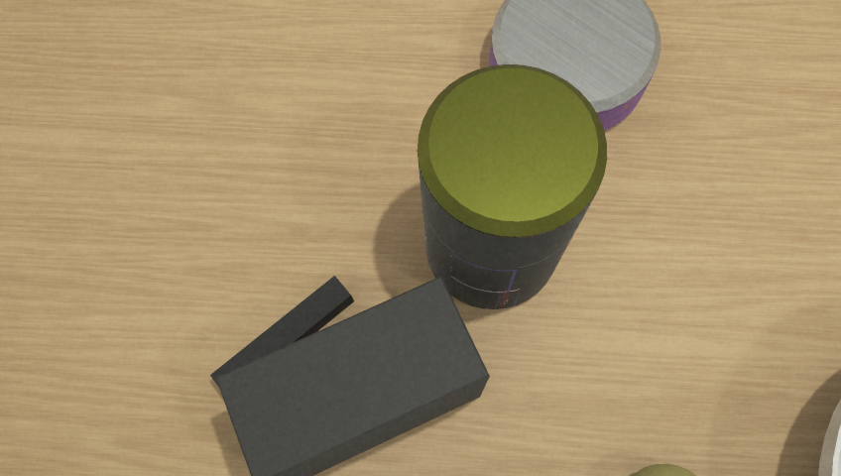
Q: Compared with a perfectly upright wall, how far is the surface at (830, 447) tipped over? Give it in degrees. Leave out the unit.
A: 7
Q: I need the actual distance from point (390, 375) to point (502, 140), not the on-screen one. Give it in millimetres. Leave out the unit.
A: 95
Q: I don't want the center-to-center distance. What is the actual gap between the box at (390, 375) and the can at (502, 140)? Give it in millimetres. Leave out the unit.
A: 11
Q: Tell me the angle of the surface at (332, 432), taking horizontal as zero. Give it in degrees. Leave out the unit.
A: 0
